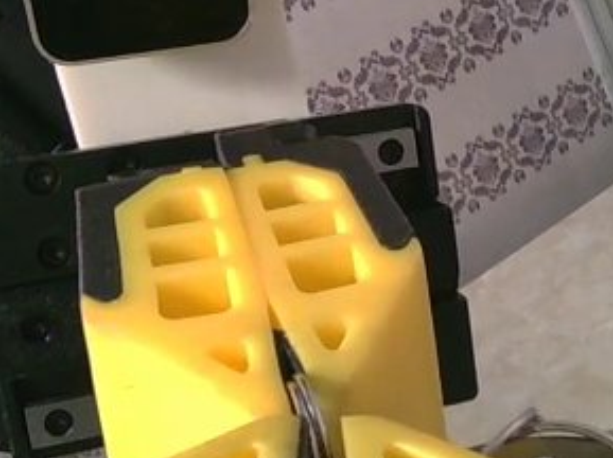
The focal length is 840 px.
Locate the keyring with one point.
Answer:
[308, 414]

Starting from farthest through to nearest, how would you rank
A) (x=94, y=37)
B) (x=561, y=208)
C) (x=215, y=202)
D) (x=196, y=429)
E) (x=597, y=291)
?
(x=561, y=208)
(x=597, y=291)
(x=94, y=37)
(x=215, y=202)
(x=196, y=429)

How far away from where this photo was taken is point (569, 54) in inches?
33.61

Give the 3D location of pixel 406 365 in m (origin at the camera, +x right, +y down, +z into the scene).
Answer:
(0.014, 0.019, 0.118)

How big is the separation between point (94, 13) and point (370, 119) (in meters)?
0.065

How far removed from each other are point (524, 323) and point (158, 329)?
0.648 meters

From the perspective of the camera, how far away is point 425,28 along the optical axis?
0.801m

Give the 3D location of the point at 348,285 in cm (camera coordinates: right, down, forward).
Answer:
(0.6, 0.8, 12.1)

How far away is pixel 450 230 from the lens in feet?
0.626

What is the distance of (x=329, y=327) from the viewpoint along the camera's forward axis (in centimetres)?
11.4

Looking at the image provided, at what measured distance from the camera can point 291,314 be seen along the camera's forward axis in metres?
0.115

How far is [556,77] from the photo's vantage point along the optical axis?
857mm

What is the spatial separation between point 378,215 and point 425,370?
0.087ft

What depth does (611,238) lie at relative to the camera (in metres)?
0.764

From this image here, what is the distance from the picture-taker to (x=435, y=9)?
0.799 m

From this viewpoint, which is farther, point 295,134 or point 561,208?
point 561,208

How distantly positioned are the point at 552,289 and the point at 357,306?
0.663m

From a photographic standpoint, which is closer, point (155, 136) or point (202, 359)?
point (202, 359)
